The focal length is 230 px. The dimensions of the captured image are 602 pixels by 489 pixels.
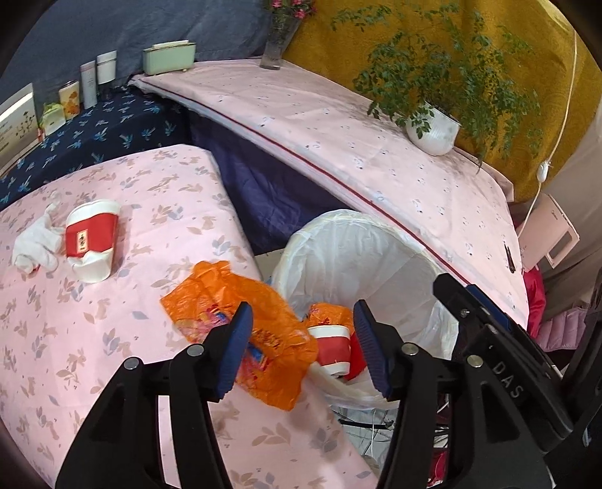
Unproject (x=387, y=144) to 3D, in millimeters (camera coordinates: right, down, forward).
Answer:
(213, -248, 509)

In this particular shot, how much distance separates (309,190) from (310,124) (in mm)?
179

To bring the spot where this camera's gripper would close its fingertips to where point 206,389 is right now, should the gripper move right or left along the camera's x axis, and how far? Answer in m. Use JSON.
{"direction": "left", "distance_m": 0.031}

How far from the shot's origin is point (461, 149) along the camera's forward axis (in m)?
0.698

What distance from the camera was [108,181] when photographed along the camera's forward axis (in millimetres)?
261

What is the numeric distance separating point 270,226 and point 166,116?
514 millimetres

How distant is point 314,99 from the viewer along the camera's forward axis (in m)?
0.589

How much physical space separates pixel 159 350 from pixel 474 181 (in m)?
0.876

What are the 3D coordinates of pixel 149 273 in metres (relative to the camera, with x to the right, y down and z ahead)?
(-0.164, 0.032, 0.209)

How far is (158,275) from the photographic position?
212 millimetres

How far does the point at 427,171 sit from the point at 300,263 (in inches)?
16.07

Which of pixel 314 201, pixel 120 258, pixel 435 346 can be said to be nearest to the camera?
pixel 120 258

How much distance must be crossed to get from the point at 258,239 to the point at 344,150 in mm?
497

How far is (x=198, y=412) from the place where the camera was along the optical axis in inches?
1.82

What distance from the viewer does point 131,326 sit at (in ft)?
0.558

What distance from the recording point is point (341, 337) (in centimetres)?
36.2

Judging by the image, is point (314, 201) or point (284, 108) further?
point (314, 201)

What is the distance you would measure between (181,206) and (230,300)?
0.154m

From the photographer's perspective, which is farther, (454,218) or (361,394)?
(454,218)

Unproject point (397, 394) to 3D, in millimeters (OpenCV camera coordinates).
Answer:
(32, 51, 61)

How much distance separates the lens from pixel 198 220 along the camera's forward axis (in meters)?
0.263

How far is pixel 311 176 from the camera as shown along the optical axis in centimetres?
36.9

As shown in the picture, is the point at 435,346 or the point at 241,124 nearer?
the point at 435,346

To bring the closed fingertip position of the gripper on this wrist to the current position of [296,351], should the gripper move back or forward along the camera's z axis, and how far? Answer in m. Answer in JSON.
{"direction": "forward", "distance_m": 0.037}

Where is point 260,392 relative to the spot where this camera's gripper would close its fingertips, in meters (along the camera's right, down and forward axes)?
(-0.035, 0.091, 0.035)

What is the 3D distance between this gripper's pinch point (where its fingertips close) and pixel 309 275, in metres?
0.256

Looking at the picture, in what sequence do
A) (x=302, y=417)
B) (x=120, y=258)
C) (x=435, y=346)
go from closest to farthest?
(x=302, y=417) < (x=120, y=258) < (x=435, y=346)
